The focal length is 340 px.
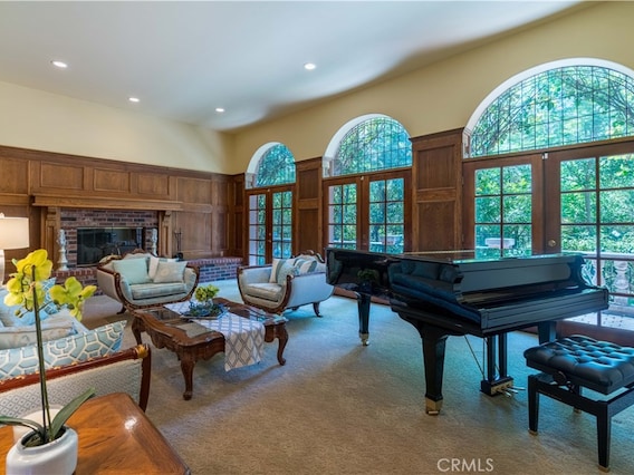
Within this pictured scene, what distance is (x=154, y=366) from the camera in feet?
9.70

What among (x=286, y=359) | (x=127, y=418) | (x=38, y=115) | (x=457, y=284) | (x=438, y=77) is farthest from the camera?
(x=38, y=115)

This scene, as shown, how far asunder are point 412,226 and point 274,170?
3.85 metres

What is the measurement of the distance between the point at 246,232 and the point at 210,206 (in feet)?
3.52

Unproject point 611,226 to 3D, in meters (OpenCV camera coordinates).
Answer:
(3.05, -0.11, 3.68)

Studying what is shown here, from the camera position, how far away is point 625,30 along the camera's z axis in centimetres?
354

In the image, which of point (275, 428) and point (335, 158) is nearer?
point (275, 428)

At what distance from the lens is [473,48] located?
4527 mm

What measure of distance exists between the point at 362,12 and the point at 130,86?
4075mm

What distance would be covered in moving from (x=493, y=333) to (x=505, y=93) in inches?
146

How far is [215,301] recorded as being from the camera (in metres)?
3.73

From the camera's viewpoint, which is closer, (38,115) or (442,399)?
(442,399)

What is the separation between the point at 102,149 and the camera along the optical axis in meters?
6.52

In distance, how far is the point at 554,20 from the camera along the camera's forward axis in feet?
12.8

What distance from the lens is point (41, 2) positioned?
3.43 metres

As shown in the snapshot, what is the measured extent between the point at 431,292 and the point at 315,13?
10.6ft

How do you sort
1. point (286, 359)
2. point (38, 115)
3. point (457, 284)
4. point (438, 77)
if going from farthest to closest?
1. point (38, 115)
2. point (438, 77)
3. point (286, 359)
4. point (457, 284)

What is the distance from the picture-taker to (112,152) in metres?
6.65

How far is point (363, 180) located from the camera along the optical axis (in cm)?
587

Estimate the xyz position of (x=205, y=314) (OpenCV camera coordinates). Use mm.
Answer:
(-1027, 715, 3119)

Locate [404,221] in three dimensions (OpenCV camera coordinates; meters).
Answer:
(1.34, -0.25, 5.33)

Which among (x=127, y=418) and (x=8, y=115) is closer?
(x=127, y=418)

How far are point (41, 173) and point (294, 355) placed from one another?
5747 mm
